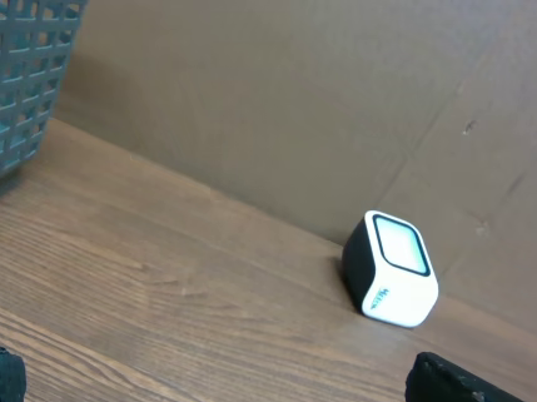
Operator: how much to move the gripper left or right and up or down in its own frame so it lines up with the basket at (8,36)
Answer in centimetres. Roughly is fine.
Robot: left 13cm, up 7cm
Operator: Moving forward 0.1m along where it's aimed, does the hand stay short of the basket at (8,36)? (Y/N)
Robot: Y
